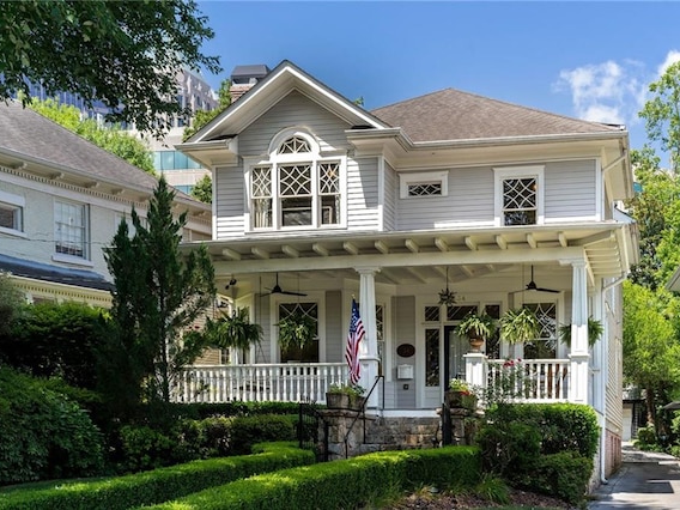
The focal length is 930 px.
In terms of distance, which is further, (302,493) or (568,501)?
(568,501)

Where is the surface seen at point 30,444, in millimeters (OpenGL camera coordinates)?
(-4073, -2498, -12366)

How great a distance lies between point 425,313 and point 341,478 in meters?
9.78

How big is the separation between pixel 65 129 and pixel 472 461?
18059 mm

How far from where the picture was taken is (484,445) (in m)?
15.0

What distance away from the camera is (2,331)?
635 inches

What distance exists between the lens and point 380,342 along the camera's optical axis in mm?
20238

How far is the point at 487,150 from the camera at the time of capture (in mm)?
19217

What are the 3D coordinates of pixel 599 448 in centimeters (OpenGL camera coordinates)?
(519, -387, -1862)

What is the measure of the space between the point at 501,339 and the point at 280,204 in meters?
5.34

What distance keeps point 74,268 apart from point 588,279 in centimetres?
1263

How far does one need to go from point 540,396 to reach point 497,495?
3440mm

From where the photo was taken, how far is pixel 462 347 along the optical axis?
20099mm

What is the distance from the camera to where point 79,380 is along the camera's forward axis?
16516 millimetres

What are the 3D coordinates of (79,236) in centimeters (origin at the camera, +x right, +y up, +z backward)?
(-671, 48, -2418)

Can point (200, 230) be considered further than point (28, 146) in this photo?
Yes

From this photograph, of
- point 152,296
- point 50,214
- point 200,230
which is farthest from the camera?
point 200,230

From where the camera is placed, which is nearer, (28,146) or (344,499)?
(344,499)

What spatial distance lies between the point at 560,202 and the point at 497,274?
2029 mm

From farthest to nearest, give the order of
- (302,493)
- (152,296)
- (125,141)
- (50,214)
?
(125,141), (50,214), (152,296), (302,493)

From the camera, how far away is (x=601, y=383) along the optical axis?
19.6 meters

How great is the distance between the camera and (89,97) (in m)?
14.6

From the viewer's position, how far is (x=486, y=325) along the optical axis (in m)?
17.8
